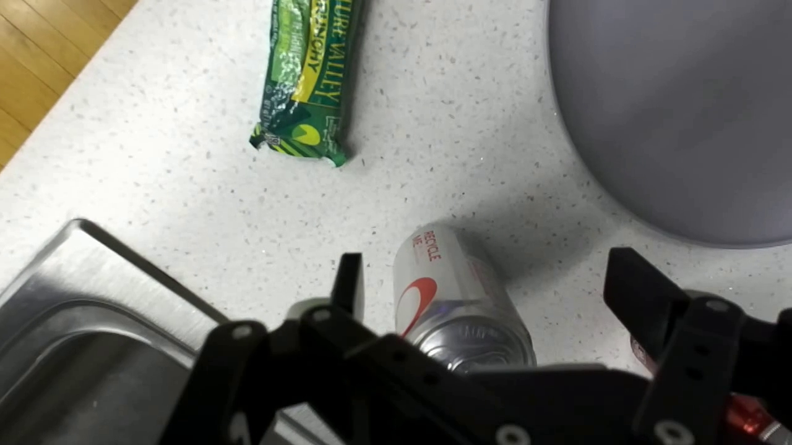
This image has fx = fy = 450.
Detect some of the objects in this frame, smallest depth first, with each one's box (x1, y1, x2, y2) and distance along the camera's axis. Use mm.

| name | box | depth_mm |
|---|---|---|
| silver soda can | [394, 224, 536, 373] | 180 |
| green granola bar | [250, 0, 363, 166] | 223 |
| gray plate | [548, 0, 792, 247] | 253 |
| stainless steel sink | [0, 221, 226, 445] | 451 |

